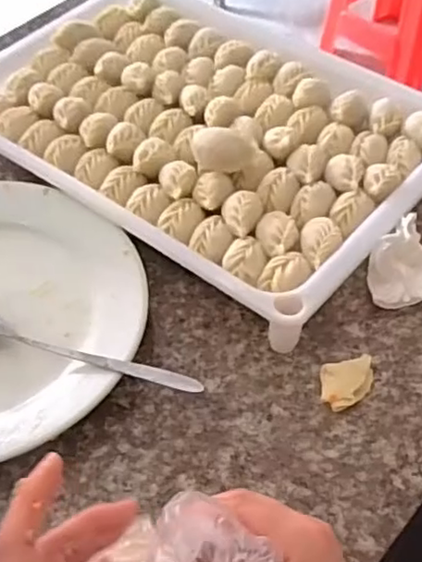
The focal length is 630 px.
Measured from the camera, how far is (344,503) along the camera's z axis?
36.3cm

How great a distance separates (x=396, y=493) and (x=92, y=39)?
481 millimetres

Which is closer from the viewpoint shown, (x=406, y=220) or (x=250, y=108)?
(x=406, y=220)

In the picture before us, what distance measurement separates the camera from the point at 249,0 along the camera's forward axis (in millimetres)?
2320

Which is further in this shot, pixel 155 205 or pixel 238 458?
pixel 155 205

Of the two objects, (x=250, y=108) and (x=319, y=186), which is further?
(x=250, y=108)

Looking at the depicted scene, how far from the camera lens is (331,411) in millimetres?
406

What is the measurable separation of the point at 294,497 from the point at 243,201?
21.5cm

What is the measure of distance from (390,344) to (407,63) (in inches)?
61.76

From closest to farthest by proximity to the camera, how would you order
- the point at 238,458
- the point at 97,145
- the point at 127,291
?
the point at 238,458, the point at 127,291, the point at 97,145

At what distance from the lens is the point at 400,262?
1.496 ft

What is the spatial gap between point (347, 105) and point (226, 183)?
4.96 inches

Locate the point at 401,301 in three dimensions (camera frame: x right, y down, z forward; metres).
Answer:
(0.135, 0.017, 0.454)

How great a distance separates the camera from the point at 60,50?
61.5 centimetres

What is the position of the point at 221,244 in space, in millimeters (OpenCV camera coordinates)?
(8, -23, 459)

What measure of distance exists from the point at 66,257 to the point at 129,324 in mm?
84

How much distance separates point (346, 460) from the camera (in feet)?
1.254

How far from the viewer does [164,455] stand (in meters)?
0.388

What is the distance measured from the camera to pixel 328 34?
1.996 meters

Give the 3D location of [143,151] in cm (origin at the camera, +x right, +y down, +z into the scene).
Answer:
(-5.0, -9.3, 50.6)

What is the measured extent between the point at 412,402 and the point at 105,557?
0.228 m

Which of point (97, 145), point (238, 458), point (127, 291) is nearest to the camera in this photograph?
point (238, 458)

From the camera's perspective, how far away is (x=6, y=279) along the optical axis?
0.472m
